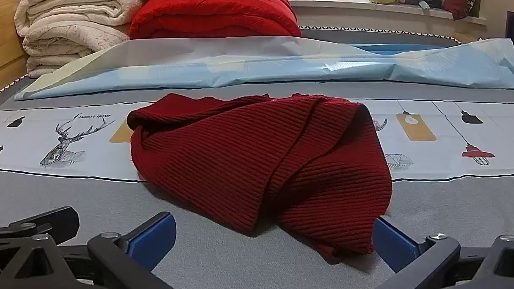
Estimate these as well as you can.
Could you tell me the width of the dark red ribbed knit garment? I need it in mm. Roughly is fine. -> 186
